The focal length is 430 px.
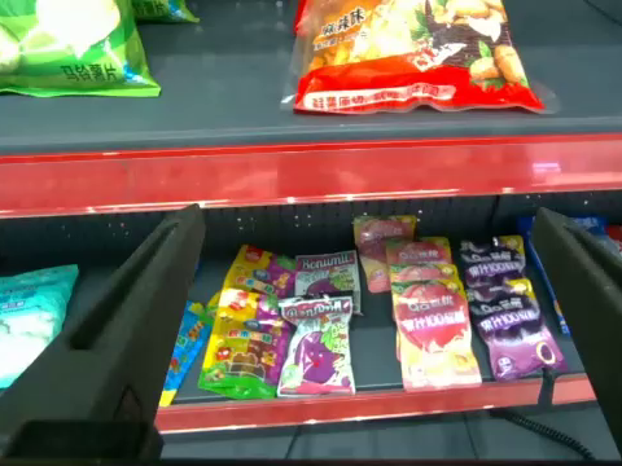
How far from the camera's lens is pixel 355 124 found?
0.935 ft

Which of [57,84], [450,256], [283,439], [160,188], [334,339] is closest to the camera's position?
[160,188]

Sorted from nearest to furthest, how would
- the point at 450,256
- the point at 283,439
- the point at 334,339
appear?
the point at 334,339 < the point at 450,256 < the point at 283,439

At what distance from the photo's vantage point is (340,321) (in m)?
0.62

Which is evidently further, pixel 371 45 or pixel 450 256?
pixel 450 256

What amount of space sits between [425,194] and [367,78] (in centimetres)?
9.0

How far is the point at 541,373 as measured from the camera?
583mm

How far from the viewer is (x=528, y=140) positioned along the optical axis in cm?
28.4

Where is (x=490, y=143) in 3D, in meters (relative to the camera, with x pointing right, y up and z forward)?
(0.121, 0.060, 0.282)

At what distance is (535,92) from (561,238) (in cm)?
24.9

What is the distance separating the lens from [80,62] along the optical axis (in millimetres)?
319

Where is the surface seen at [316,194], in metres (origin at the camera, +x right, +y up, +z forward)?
(0.005, 0.025, 0.288)

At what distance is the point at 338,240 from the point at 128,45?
49.5cm

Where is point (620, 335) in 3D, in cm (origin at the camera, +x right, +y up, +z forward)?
(6.7, -2.2, 8.8)

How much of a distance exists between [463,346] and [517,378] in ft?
0.28

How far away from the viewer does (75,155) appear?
287mm

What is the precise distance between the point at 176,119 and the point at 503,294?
564mm

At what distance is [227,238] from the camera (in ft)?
2.47

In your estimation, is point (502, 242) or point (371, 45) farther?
point (502, 242)

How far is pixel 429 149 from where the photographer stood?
283 mm

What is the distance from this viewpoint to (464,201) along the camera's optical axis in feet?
2.37

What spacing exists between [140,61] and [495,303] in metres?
0.58
